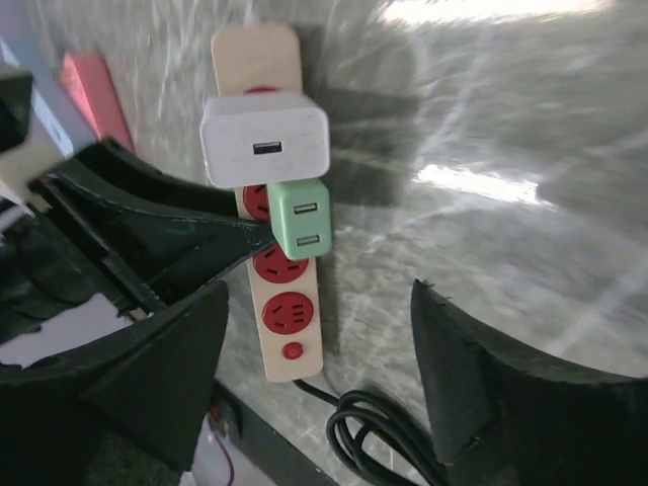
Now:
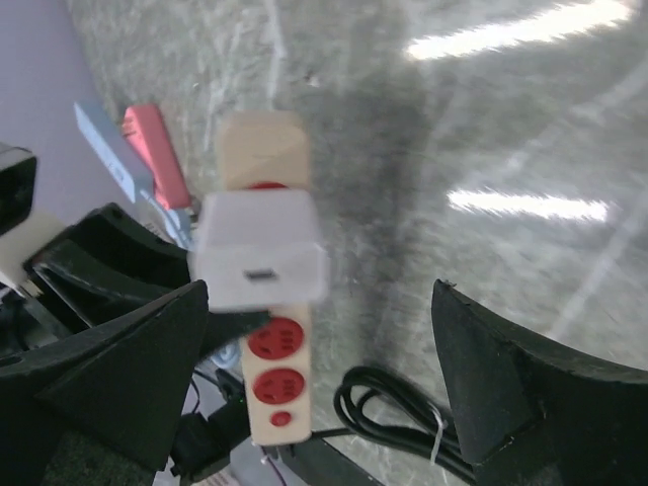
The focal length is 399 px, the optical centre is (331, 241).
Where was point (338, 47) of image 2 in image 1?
[321, 25]
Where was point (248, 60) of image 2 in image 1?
[211, 21]
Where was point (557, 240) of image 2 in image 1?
[545, 284]
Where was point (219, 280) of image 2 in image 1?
moved
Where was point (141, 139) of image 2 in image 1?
[82, 93]
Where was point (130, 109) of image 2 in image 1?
[69, 55]
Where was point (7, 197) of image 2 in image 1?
moved
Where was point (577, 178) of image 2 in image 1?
[580, 224]
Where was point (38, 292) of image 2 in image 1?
moved
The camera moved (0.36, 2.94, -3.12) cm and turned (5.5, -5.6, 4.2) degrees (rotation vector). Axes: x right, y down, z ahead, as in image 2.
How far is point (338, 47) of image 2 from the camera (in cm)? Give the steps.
Same point in image 1: (321, 25)
Lens distortion: small
Without the rotation = (321, 25) rotated by (-5.5, 5.6, -4.2) degrees = (346, 72)
Parallax in y = 72 − 47 = 25 px
Pixels from centre = 72 − 241 = -169 px
Depth = (focal length × move down − pixels from centre × move ahead) ÷ parallax = (399 × 2.94 − (-169) × (-3.12)) ÷ 25 = (1173.06 − 527.28) ÷ 25 = 645.78 ÷ 25 = 25.8 cm
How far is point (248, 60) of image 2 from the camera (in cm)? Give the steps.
Same point in image 1: (211, 21)
Lens distortion: small
Without the rotation = (211, 21) rotated by (-5.5, 5.6, -4.2) degrees = (244, 80)
Parallax in y = 80 − 60 = 20 px
Pixels from centre = 80 − 241 = -161 px
Depth = (focal length × move down − pixels from centre × move ahead) ÷ parallax = (399 × 2.94 − (-161) × (-3.12)) ÷ 20 = (1173.06 − 502.32) ÷ 20 = 670.74 ÷ 20 = 33.5 cm
